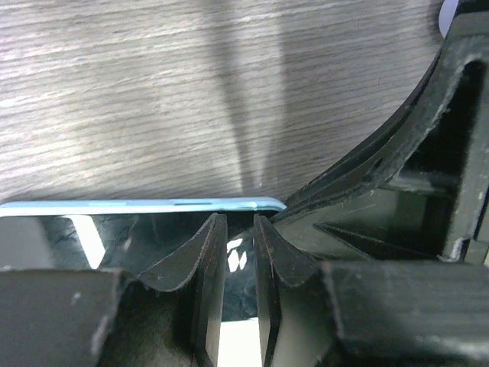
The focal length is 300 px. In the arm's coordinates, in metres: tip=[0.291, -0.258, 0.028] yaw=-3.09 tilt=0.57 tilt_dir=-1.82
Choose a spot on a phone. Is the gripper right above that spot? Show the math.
Phone: pixel (127, 235)
Spot straight below the gripper: (235, 214)
Offset right in the image ≈ -0.055 m
Offset up in the image ≈ -0.008 m
Image right, in the arm's axes = (cos(yaw), sin(yaw)) = (cos(-3.09), sin(-3.09)) = (-0.999, -0.052)
Image up, in the arm's axes = (-sin(yaw), cos(yaw)) = (0.052, -0.999)
Move = offset right × image right + offset up × image up = -0.055 × (-0.999, -0.052) + (-0.008) × (0.052, -0.999) = (0.055, 0.011) m
New position = tip + move = (0.291, -0.258) + (0.055, 0.011) = (0.346, -0.247) m
Length of the move = √(0.055² + 0.011²) = 0.056 m
Lined up (within 0.02 m)? 0.056 ≥ 0.02, so no
